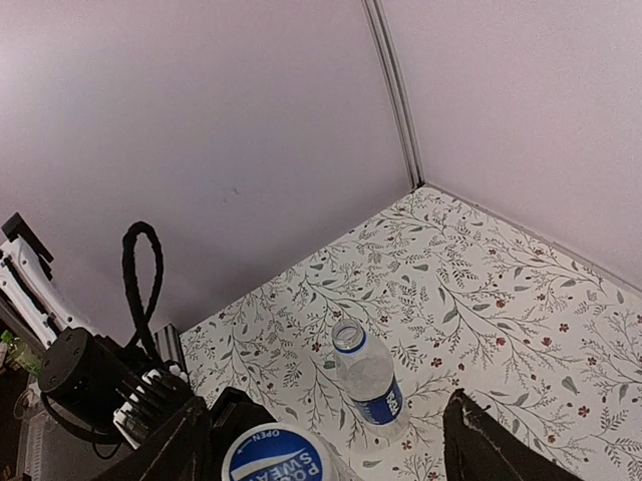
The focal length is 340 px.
Query: Measure the surface at x=379, y=129 to the surface at x=557, y=170, straight line.
Result: Measured point to point, the surface at x=379, y=129 and the surface at x=557, y=170 are 17.1 inches apart.
Query: Measure the surface at x=300, y=264 to the surface at x=484, y=273, straight line.
Result: Measured point to point, the surface at x=300, y=264 and the surface at x=484, y=273 are 15.5 inches apart.
Query: Measure the surface at x=342, y=337 to the surface at x=449, y=378, straight line.
Result: Measured point to point, the surface at x=342, y=337 and the surface at x=449, y=378 are 10.1 inches apart.
Query: Of the surface at x=391, y=59 and the surface at x=449, y=378, which one is farther from the camera?
Result: When the surface at x=449, y=378 and the surface at x=391, y=59 are compared by camera distance, the farther is the surface at x=391, y=59.
Query: Of the surface at x=484, y=273 and the surface at x=557, y=170, which sits deeper in the scene?
Result: Out of the surface at x=484, y=273 and the surface at x=557, y=170, the one further from the camera is the surface at x=484, y=273.
Query: Would you say the surface at x=379, y=129 sits under 13 inches away from the camera?
Result: No.
Query: Checking: how far is the surface at x=300, y=264 from my camera right now?
Result: From the viewpoint of this photo, the surface at x=300, y=264 is 30.2 inches away.
Query: what is distance of the surface at x=342, y=337 to the camera
Result: In this image, the depth of the surface at x=342, y=337 is roughly 11.4 inches.
